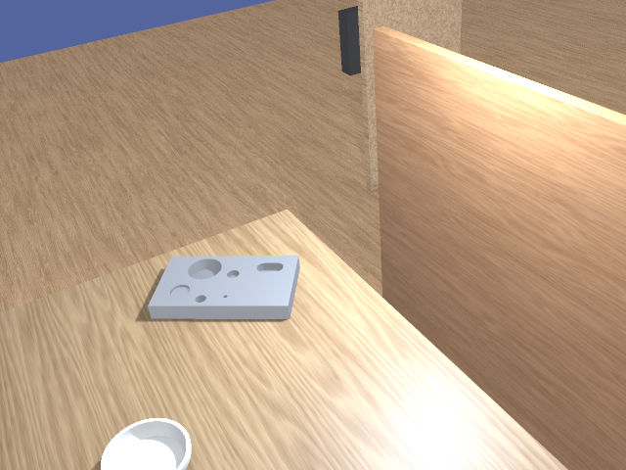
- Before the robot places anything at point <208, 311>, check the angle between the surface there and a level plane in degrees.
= 90
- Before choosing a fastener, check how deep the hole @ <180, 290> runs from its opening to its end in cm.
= 0.4
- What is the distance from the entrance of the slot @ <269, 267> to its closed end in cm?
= 1.1
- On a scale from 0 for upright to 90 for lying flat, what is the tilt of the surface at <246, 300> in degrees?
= 90
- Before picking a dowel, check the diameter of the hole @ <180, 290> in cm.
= 2.6
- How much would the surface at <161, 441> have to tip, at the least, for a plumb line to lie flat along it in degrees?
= 89
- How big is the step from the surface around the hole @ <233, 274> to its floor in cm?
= 0.7
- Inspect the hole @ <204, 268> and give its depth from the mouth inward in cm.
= 1.7
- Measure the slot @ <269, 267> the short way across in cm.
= 1.9
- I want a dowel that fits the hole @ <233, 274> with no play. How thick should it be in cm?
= 1.7
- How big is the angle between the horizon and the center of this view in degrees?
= 34
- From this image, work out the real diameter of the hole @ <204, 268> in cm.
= 4.6
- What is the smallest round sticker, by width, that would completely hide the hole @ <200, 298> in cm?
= 1.4
